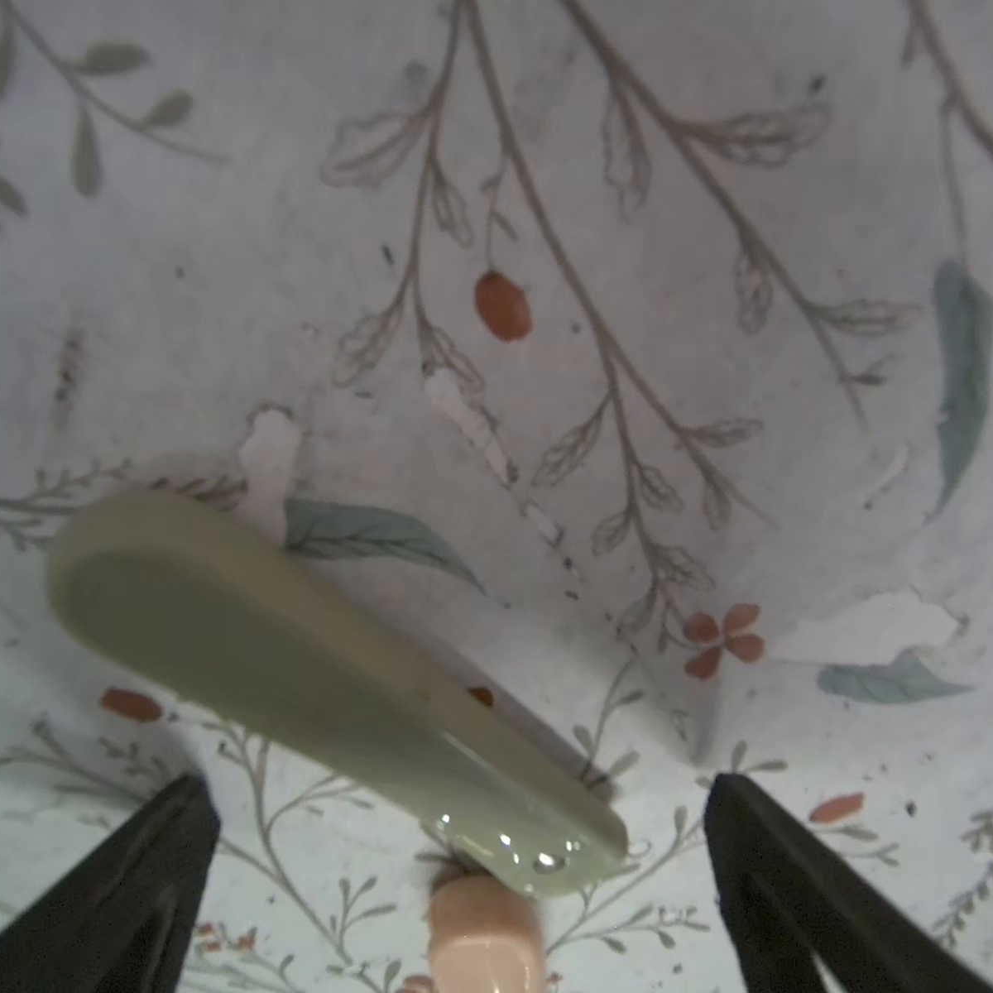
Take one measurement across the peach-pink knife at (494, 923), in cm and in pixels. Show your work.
True size ≈ 2.2 cm
Edges: (428, 923), (541, 923)
Apparent size = 541 − 428 = 113 px
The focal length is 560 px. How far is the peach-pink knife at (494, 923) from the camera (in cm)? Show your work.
Distance from the camera = focal length × true size ÷ apparent size = 560 × 2.2 ÷ 113 = 10.9 cm
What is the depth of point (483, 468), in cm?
7.4
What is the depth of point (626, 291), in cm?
6.6
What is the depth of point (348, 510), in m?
0.074
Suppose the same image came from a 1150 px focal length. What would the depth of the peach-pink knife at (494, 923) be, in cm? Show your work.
Distance from the camera = focal length × true size ÷ apparent size = 1150 × 2.2 ÷ 113 = 22.4 cm
